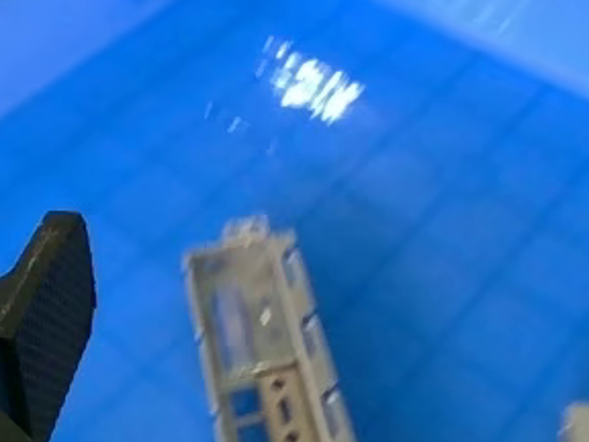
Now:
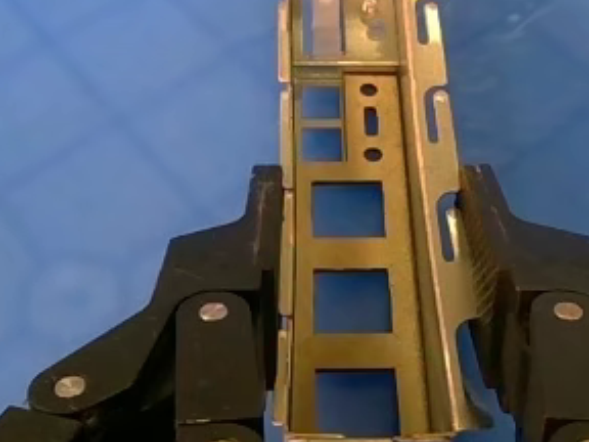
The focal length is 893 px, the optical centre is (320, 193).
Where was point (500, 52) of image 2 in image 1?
[346, 329]
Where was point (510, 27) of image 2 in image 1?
[351, 306]
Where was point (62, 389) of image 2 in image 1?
on the gripper
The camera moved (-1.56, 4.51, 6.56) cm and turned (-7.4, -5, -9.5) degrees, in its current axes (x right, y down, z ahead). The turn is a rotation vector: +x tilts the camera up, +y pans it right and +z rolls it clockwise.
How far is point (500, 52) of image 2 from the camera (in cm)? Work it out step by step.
In image 1: (346, 329)
Lens distortion: small
Without the rotation = (346, 329) rotated by (7.4, 5, 9.5) degrees = (410, 222)
Parallax in y = 222 - 52 = 170 px
Pixels from centre = 222 - 193 = 29 px
Depth = (focal length * move down - pixels from centre * move ahead) / parallax = (893 * 4.51 - 29 * 6.56) / 170 = (4027.43 - 190.24) / 170 = 3837.19 / 170 = 22.6 cm
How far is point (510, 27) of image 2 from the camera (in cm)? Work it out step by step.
In image 1: (351, 306)
Lens distortion: small
Without the rotation = (351, 306) rotated by (7.4, 5, 9.5) degrees = (419, 201)
Parallax in y = 201 - 27 = 174 px
Pixels from centre = 201 - 193 = 8 px
Depth = (focal length * move down - pixels from centre * move ahead) / parallax = (893 * 4.51 - 8 * 6.56) / 174 = (4027.43 - 52.48) / 174 = 3974.95 / 174 = 22.8 cm
